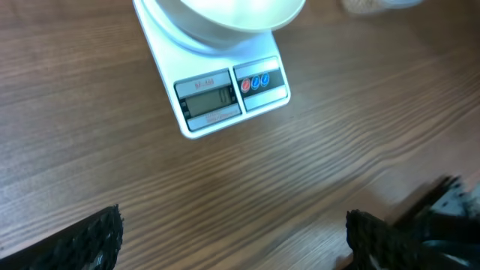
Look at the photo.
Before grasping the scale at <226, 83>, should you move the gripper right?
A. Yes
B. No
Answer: B.
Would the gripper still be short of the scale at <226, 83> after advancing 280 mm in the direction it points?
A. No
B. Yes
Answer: A.
